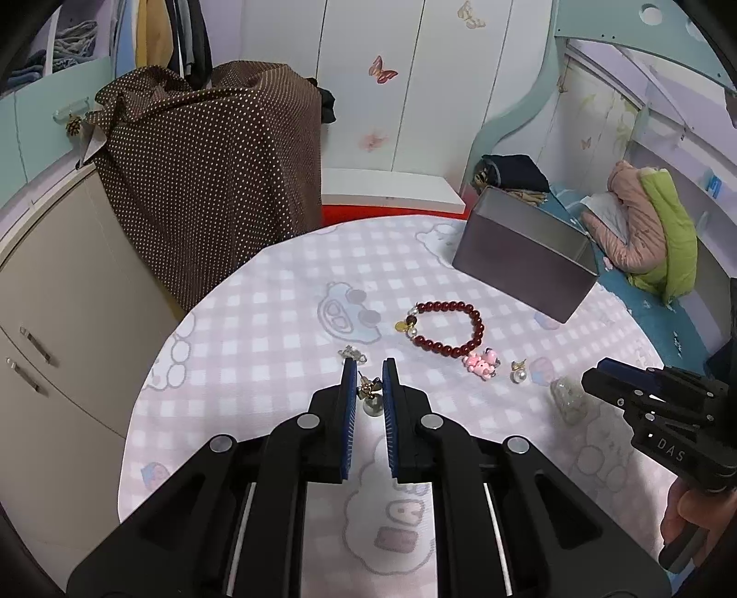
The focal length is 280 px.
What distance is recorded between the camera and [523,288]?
0.253m

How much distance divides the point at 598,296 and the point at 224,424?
432 mm

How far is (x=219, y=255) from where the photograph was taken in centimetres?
62.1

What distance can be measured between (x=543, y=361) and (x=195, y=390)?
0.281 metres

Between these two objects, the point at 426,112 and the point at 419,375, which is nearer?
the point at 419,375

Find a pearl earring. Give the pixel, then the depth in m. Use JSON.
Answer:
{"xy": [371, 399], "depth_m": 0.126}

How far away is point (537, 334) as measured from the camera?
0.764 feet

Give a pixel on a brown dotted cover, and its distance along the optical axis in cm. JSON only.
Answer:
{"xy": [207, 165], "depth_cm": 46.6}

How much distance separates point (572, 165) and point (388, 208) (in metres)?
1.205

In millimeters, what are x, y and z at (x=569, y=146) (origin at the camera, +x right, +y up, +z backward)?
(1131, 848, -1130)

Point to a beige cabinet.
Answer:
(55, 312)

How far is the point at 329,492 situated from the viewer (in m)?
0.133

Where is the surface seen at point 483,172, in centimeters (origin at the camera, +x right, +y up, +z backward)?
(52.6, 56.4, -113.2)

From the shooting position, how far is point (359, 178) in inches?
45.96

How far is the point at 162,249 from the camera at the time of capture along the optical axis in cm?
62.6

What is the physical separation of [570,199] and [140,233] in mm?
1906

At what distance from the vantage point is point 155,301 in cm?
72.3

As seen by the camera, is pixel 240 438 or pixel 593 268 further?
pixel 593 268

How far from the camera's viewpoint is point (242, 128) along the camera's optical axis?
1.382 ft

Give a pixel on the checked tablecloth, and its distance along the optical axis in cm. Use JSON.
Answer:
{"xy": [257, 349], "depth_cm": 19.5}
